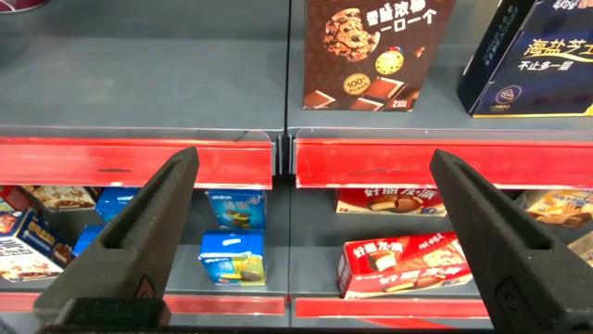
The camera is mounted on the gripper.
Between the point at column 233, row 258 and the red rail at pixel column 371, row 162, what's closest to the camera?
Pretty sure it's the red rail at pixel column 371, row 162.
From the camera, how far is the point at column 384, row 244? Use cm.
About 49.5 cm from the camera.
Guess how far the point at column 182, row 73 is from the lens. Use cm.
Approximately 28.3 cm.
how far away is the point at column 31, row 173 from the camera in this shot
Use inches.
That's 9.5 in.
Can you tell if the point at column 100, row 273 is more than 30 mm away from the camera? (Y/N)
Y.
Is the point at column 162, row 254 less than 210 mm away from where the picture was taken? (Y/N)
Y.
